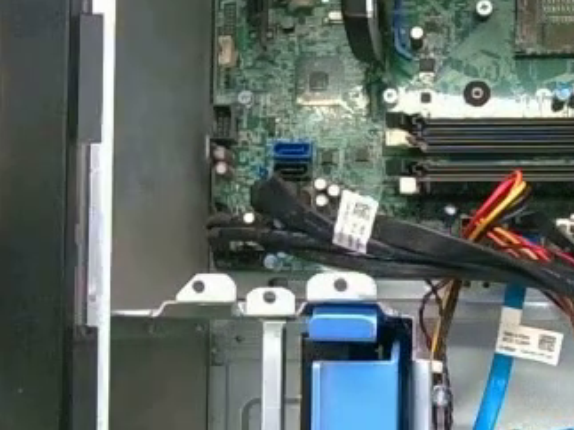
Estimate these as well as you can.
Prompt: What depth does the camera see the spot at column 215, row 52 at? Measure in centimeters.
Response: 34.3 cm

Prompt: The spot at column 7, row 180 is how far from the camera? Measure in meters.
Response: 0.177 m

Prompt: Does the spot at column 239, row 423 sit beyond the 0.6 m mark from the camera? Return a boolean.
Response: false

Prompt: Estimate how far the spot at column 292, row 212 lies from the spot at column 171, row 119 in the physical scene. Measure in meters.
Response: 0.058 m

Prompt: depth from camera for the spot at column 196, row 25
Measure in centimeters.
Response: 31.6 cm

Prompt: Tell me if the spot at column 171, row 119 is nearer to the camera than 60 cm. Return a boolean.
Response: true

